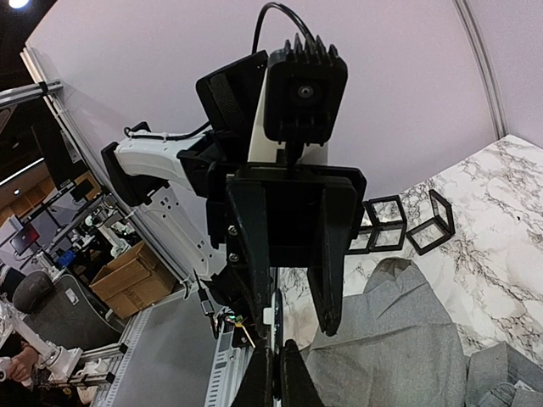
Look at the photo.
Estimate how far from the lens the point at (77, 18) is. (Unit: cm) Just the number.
51.4
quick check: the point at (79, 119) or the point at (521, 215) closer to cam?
point at (521, 215)
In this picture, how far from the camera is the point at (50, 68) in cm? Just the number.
56.6
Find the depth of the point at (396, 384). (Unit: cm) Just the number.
28.6
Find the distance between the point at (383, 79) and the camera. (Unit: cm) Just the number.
58.1
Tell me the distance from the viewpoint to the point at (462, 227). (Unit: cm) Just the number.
46.1
